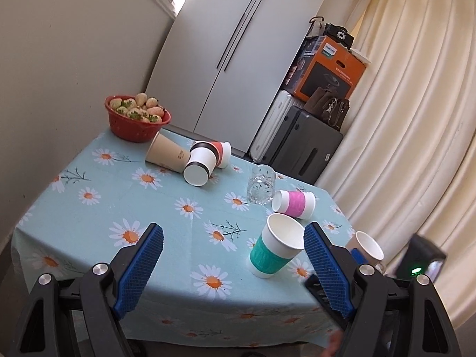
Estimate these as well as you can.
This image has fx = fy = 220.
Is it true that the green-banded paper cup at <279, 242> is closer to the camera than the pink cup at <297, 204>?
yes
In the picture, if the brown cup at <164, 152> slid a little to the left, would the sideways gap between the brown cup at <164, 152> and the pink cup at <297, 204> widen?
yes
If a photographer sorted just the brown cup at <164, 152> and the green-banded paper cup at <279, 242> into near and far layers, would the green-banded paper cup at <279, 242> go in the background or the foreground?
the foreground
